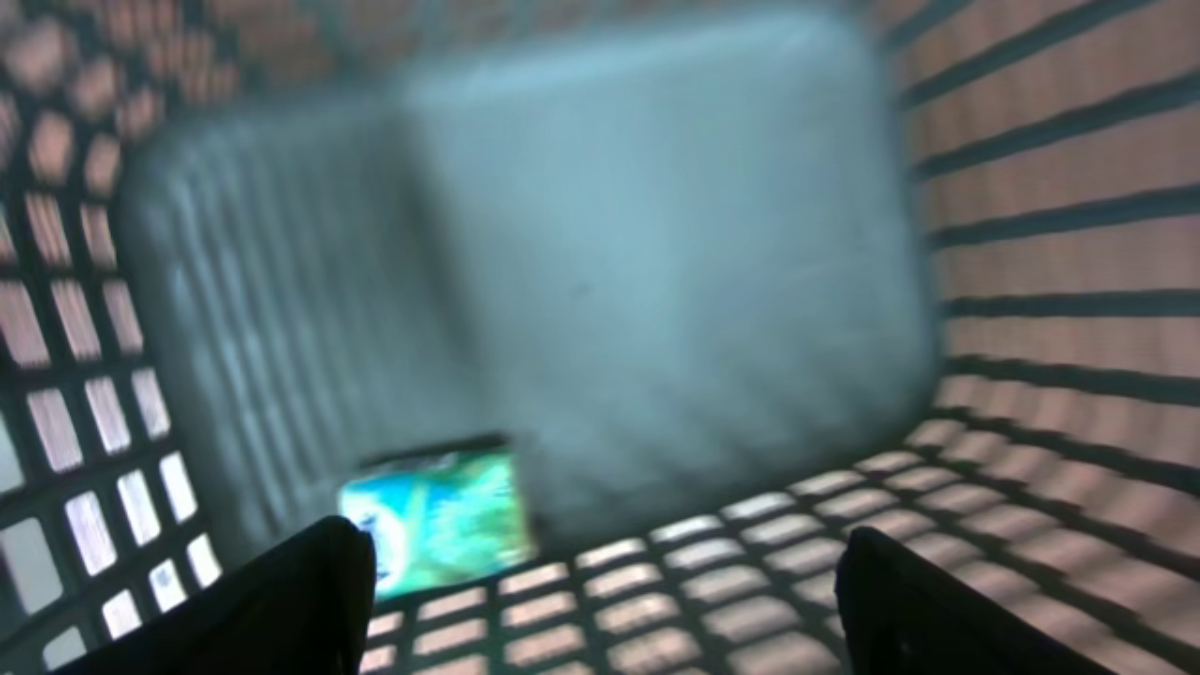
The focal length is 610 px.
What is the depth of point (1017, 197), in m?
0.256
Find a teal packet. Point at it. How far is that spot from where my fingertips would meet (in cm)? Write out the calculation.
Where the fingertips would meet: pixel (597, 554), depth ≈ 9.5 cm
Teal packet: pixel (435, 503), depth ≈ 26.5 cm
Ahead = object depth - fingertip depth = 26.5 - 9.5 = 17.0 cm
Right of the fingertips ≈ -7.2 cm
Down from the fingertips ≈ 3.8 cm
Straight-line distance = √(ahead² + right² + down²) = √(17.0² + (-7.2)² + 3.8²) = 18.8 cm
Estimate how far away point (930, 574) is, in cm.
7.5
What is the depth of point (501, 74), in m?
0.274
